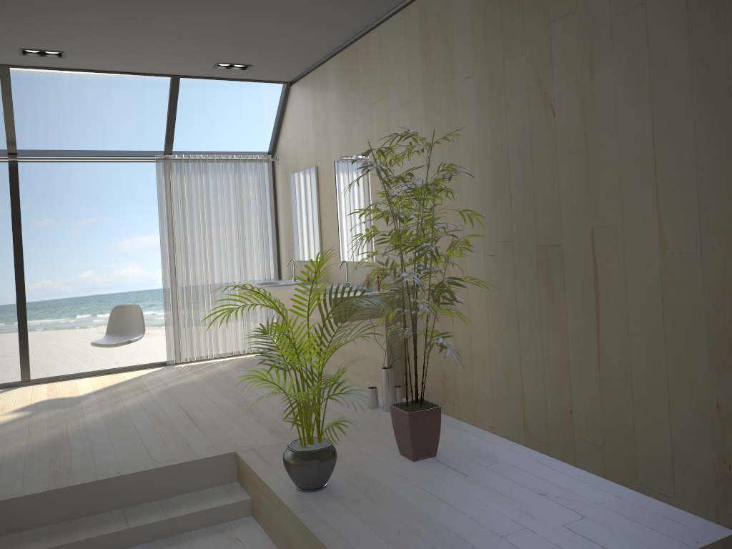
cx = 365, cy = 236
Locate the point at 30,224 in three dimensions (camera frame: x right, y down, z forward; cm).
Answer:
(-791, -28, 1491)

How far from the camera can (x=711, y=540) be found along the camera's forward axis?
2320mm

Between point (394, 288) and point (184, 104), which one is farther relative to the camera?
point (184, 104)

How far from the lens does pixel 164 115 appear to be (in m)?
16.1

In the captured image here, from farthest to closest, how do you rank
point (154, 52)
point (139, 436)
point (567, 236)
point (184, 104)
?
point (184, 104), point (154, 52), point (139, 436), point (567, 236)

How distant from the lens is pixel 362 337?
9.25ft

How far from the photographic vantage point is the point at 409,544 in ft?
7.95

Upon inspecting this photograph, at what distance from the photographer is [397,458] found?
3354 mm

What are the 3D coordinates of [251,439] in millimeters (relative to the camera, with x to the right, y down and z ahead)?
(-689, 1225, 3824)

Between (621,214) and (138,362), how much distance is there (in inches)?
593

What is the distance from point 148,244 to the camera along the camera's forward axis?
15.9 metres

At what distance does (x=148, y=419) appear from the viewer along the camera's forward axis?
4386 millimetres

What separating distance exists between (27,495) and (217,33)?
3.26 m

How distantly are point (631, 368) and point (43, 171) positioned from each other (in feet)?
50.1

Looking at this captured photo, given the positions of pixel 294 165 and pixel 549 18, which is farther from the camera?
pixel 294 165

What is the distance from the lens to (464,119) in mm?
3767

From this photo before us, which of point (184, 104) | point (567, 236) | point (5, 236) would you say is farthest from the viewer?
point (184, 104)

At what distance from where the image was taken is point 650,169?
2630 millimetres

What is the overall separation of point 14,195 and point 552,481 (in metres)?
5.18

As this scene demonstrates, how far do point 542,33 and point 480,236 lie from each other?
43.1 inches

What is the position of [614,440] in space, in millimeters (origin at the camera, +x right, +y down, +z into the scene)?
(1130, 929, 2879)

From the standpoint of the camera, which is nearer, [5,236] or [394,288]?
[394,288]

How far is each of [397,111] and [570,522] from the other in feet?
9.37
